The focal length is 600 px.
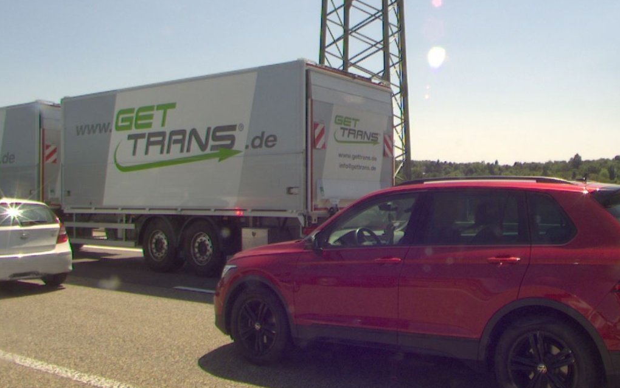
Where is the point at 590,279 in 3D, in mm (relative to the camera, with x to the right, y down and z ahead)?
(1813, 536, 3640)

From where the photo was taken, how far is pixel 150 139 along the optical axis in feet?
41.9

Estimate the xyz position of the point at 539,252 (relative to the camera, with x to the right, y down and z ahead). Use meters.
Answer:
(1.56, 0.38, 3.88)

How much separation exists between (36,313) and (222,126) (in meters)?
4.37

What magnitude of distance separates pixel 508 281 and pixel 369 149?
7307 millimetres

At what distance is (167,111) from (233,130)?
76.9 inches

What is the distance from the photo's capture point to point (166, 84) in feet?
40.3

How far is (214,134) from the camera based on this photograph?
11.3 m

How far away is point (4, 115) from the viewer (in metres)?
16.6

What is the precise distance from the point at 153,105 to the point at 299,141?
163 inches

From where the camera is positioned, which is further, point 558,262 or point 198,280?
point 198,280

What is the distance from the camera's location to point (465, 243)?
4338 millimetres

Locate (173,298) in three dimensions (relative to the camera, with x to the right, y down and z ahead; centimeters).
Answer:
(-198, 151, 939)

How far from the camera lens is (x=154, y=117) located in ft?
41.7

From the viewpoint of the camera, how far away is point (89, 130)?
13.8 meters

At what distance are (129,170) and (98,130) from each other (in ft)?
4.19

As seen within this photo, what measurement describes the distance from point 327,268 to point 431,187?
1105 millimetres

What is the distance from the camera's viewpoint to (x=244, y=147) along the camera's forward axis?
10.9 meters

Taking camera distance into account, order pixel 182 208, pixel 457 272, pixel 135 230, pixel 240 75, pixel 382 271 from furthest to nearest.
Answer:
pixel 135 230
pixel 182 208
pixel 240 75
pixel 382 271
pixel 457 272

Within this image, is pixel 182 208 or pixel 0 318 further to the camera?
pixel 182 208

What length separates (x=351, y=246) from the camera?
16.1 ft

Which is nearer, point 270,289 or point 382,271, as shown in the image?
point 382,271

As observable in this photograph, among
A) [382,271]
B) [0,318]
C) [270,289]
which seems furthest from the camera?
[0,318]
